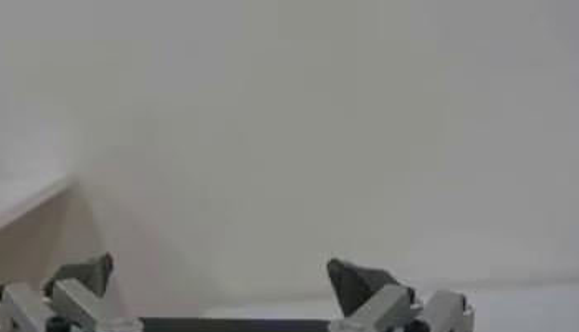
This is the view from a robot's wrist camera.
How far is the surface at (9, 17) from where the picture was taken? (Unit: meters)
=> Approximately 0.683 m.
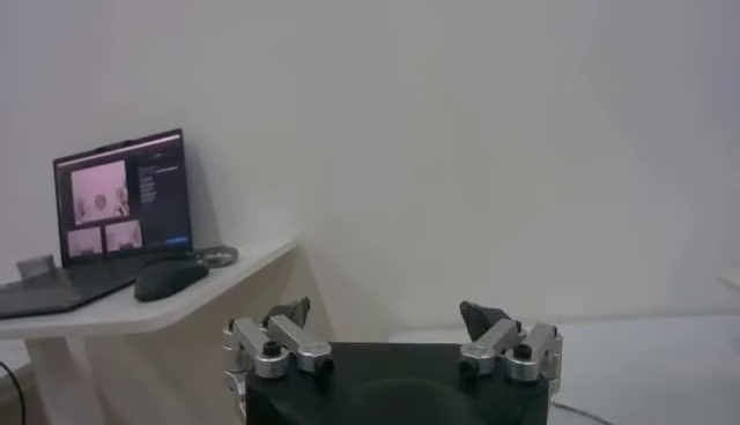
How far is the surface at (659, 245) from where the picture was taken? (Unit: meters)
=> Approximately 0.585 m.
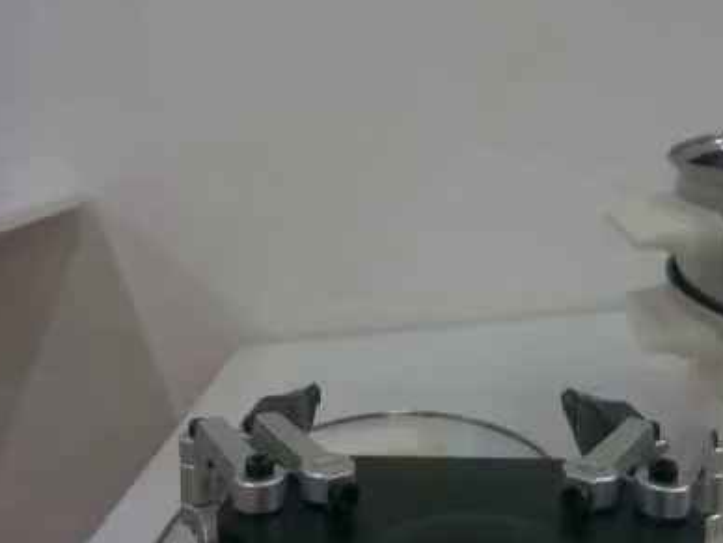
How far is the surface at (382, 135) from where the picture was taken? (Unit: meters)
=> Approximately 0.692 m.
